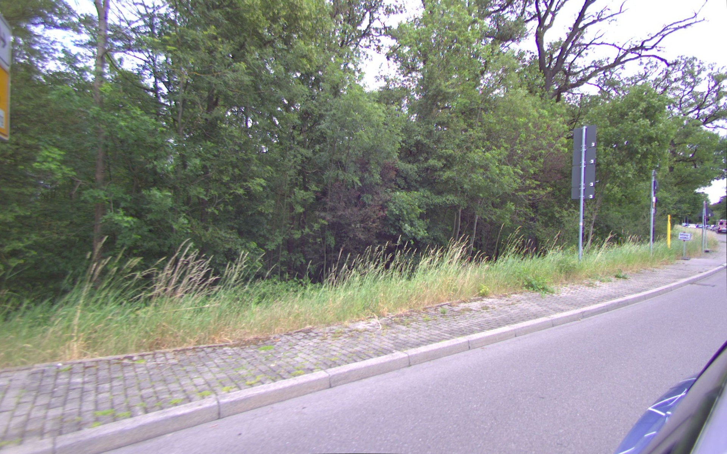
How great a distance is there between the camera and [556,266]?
9.20 m

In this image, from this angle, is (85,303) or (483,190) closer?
(85,303)

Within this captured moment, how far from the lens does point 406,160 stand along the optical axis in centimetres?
1512

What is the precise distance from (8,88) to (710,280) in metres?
15.9

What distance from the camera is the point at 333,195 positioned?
40.7 feet

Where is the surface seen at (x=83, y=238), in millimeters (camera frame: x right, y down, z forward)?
(-7234, 389, 9877)

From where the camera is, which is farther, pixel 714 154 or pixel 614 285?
pixel 714 154

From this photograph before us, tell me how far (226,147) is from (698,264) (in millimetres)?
16989

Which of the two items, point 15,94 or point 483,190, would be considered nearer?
point 15,94

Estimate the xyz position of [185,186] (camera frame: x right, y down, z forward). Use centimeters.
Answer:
(-434, -87, 941)

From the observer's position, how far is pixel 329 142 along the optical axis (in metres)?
12.4

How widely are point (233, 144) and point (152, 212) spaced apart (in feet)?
8.36

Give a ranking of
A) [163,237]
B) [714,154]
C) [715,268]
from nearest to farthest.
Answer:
[163,237], [715,268], [714,154]

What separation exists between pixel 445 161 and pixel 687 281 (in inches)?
317

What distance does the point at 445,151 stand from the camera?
47.5 ft

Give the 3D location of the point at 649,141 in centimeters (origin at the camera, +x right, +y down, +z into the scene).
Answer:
(1445, -387, 1864)

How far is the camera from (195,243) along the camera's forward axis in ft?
31.3

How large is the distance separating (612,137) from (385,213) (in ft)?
46.9

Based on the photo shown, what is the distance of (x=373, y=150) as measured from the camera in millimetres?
12418

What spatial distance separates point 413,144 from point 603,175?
42.0 ft

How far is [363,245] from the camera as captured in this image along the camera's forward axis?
1359 cm

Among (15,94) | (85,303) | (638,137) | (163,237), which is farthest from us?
(638,137)

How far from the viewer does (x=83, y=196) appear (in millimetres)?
7820
